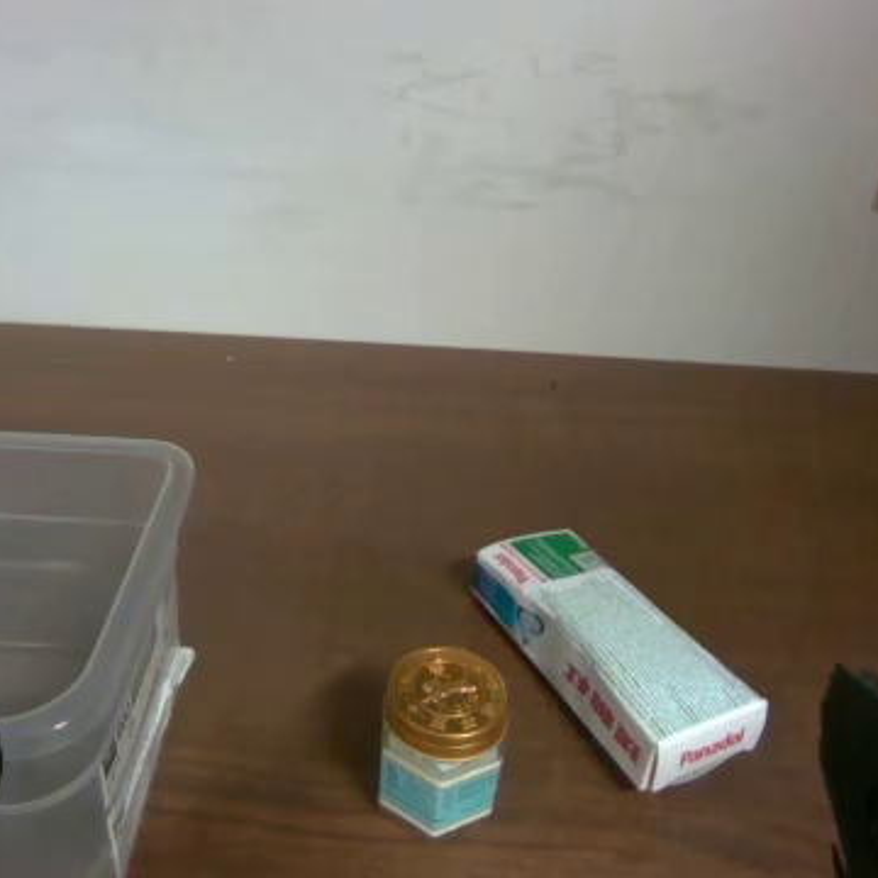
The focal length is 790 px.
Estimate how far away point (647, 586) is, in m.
0.39
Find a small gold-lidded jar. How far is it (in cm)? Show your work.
Pixel: (445, 703)
Edges: (440, 833), (449, 648)
Size in pixels = sqrt((449 - 440)**2 + (833 - 648)**2) = 185 px
True size ~ 5.9 cm
Depth = focal length * true size / size in pixels = 790 * 5.9 / 185 = 25.2 cm
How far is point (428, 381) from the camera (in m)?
0.57
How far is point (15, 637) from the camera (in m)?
0.33
